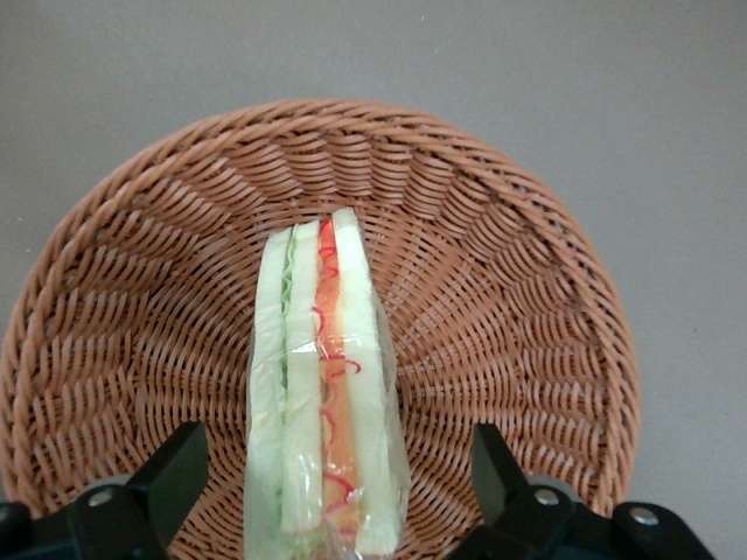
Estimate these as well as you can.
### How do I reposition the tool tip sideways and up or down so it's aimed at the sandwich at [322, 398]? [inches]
left: 0.3 in and up: 0.6 in

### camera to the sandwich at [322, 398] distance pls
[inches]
6.1 in

